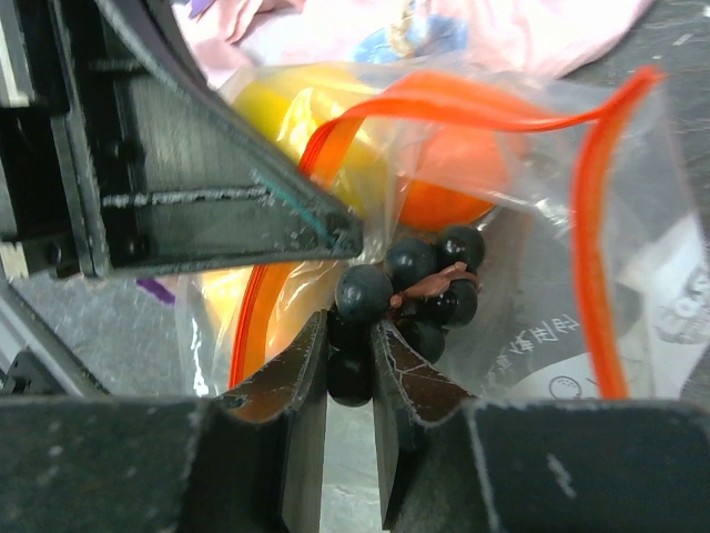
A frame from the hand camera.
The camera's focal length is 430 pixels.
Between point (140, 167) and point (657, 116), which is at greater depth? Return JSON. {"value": "point (657, 116)"}
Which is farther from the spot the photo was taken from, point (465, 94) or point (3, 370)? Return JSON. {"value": "point (3, 370)"}
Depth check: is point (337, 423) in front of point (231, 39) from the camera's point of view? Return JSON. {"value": true}
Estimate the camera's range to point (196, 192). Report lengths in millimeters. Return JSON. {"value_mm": 138}
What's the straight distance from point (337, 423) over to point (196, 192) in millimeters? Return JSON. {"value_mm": 169}
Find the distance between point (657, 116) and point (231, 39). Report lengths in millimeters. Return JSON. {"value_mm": 343}
